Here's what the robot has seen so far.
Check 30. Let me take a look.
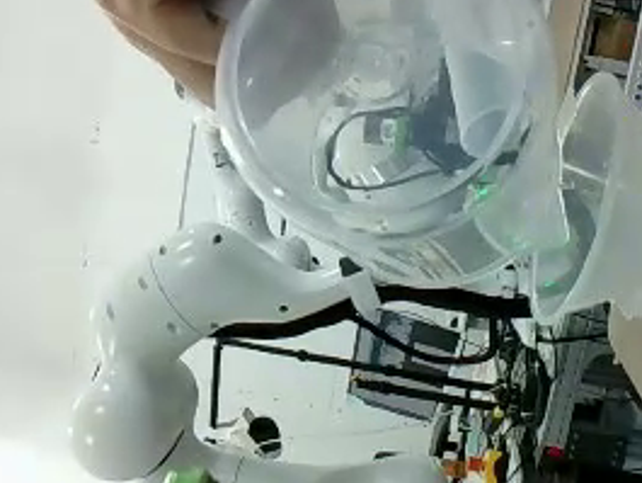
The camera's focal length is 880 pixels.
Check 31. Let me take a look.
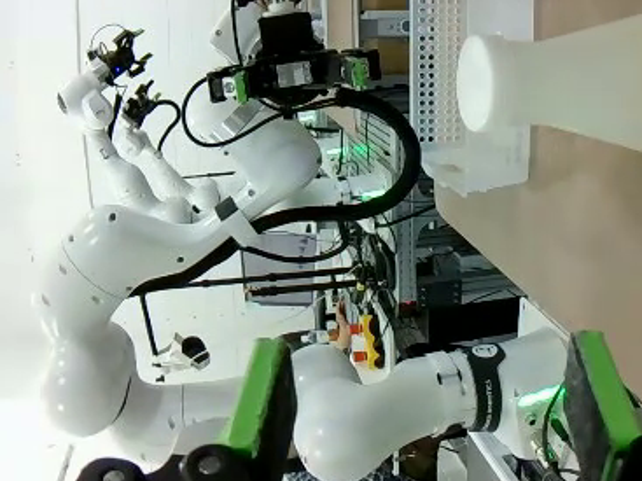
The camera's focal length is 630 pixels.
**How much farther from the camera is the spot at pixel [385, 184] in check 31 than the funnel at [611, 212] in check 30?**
1.53 m

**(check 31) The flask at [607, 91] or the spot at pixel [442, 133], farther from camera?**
the spot at pixel [442, 133]

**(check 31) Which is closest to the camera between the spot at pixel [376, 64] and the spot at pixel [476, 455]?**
the spot at pixel [376, 64]

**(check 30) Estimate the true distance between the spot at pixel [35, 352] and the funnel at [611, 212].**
approx. 5.33 m

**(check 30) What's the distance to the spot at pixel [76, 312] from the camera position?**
approx. 5.13 m

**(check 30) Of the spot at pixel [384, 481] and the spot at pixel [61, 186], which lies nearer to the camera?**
the spot at pixel [384, 481]

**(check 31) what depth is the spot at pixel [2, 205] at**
approx. 4.30 m

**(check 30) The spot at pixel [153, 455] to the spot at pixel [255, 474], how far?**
approx. 0.11 m

